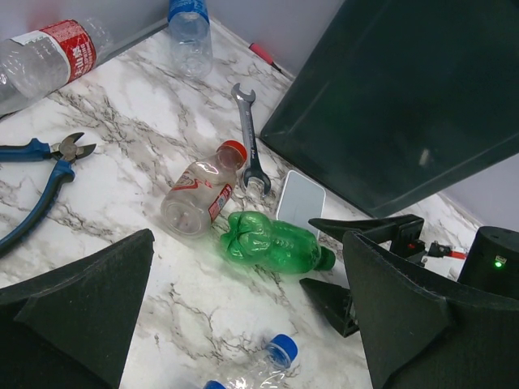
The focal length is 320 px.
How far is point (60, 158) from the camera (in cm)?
33.2
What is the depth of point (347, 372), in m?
0.381
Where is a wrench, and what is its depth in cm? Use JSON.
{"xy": [253, 172], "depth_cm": 46.2}
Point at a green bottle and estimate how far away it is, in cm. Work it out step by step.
Pixel: (278, 246)
Edges: (272, 270), (284, 222)
Span in the image = √((284 - 272)² + (270 - 222)²) = 49 px
Physical span ≈ 6.0 cm
Distance from the camera = focal length · physical span / span in the image = 320 · 6.0 / 49 = 39.2 cm
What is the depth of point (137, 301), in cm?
13.0
